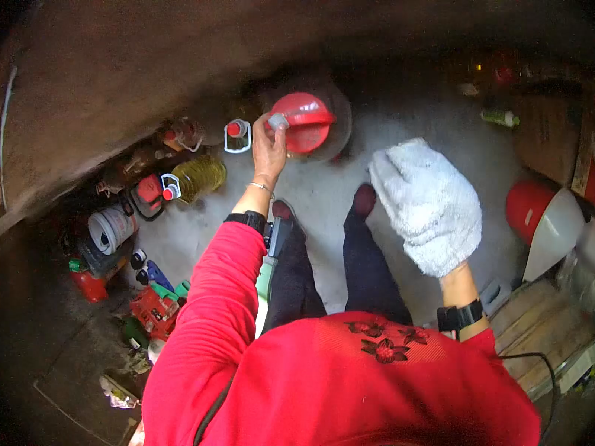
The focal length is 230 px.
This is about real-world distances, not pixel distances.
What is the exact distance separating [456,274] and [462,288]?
0.027 m

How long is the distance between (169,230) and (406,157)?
1.262 metres

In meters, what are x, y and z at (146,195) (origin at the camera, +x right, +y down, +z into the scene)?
(-0.700, -0.123, 0.887)

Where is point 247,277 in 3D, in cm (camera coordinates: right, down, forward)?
(-7.1, 7.6, 30.9)

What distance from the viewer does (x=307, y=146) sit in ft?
1.640

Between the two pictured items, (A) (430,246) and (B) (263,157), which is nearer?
(A) (430,246)

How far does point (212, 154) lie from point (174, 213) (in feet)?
1.434

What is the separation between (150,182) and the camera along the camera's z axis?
86.2 cm

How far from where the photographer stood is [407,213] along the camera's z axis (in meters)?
0.324

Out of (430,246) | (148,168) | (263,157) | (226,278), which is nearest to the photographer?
(226,278)

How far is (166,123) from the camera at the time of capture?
0.714m

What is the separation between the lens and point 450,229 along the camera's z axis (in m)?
0.291

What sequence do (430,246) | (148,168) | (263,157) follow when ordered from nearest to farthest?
(430,246)
(263,157)
(148,168)

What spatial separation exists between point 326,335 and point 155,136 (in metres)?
0.919

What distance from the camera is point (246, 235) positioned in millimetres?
335

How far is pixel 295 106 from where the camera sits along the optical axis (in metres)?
0.471

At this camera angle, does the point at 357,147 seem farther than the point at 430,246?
Yes

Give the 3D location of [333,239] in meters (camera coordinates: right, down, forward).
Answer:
(0.164, 0.074, 1.042)

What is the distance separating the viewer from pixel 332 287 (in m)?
1.132

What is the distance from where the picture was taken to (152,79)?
2.222 feet

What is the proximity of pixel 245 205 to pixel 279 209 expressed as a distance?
25.87 inches

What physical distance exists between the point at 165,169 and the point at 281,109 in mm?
653
